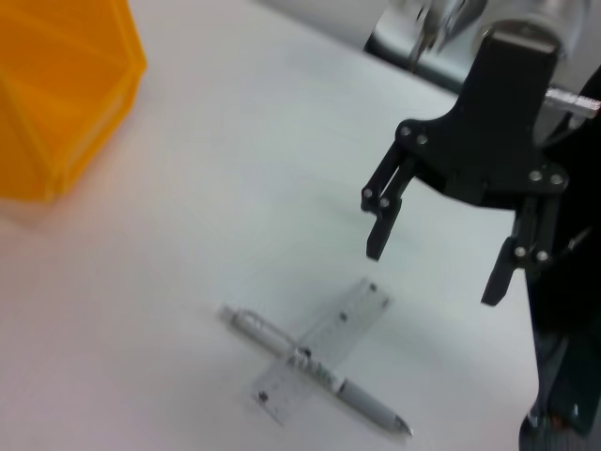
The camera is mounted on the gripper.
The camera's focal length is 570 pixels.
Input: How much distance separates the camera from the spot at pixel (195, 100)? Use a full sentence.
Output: Along the camera's viewing axis, the spot at pixel (195, 100) is 0.525 meters out.
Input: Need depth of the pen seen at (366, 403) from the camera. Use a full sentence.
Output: The camera sees the pen seen at (366, 403) at a depth of 0.373 meters.
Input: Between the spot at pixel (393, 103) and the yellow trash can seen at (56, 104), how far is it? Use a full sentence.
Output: The straight-line distance between the yellow trash can seen at (56, 104) and the spot at pixel (393, 103) is 0.369 meters.
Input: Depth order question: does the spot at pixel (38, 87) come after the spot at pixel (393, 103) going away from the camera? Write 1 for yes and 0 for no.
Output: 0
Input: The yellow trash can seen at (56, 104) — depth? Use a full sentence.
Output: In camera coordinates, the yellow trash can seen at (56, 104) has a depth of 0.447 meters.
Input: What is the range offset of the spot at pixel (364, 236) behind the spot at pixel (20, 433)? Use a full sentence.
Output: Along the viewing axis, the spot at pixel (364, 236) lies beyond the spot at pixel (20, 433) by 0.198 meters.
